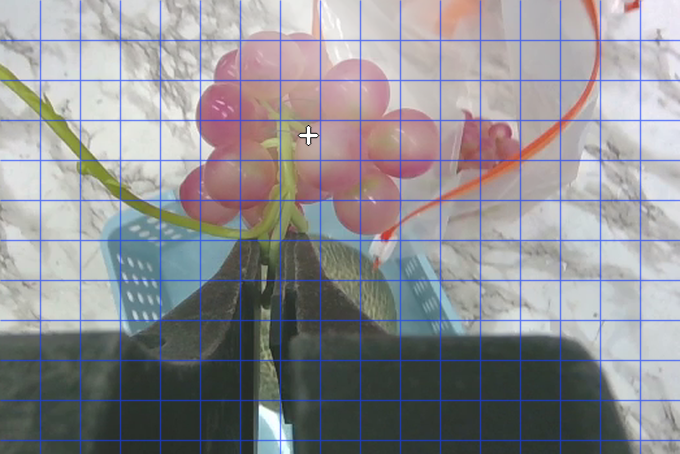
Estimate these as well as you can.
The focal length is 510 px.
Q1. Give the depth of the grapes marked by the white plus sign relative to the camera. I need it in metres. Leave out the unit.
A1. 0.140

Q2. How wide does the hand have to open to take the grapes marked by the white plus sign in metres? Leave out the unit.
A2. 0.019

